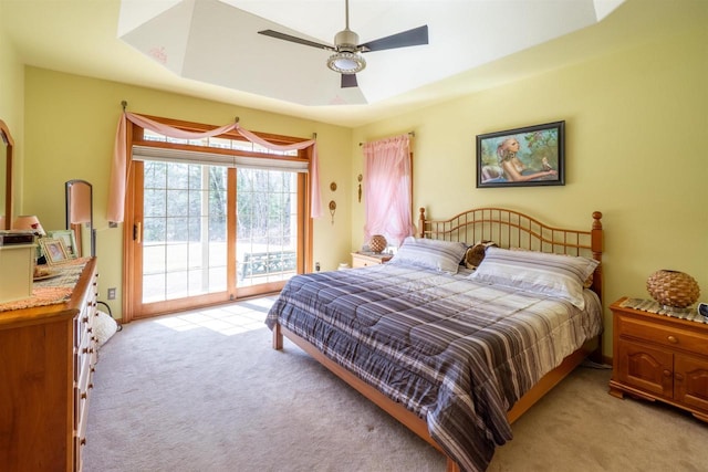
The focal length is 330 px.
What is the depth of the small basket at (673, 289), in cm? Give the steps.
Edge pixels: (647, 289), (699, 289)
Actual size ~ 34.0 cm
Size in pixels = 699 - 647 = 52 px
Depth = focal length * actual size / size in pixels = 330 * 34.0 / 52 = 215.8 cm
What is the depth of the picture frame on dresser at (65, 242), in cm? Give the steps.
Edge pixels: (48, 236), (75, 237)
Actual size ~ 22.3 cm
Size in pixels = sqrt((75 - 48)**2 + (237 - 236)**2) = 27 px
Depth = focal length * actual size / size in pixels = 330 * 22.3 / 27 = 272.6 cm
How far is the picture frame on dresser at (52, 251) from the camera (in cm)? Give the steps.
Edge pixels: (47, 237), (56, 264)
Actual size ~ 20.5 cm
Size in pixels = sqrt((56 - 47)**2 + (264 - 237)**2) = 28 px
Depth = focal length * actual size / size in pixels = 330 * 20.5 / 28 = 241.6 cm
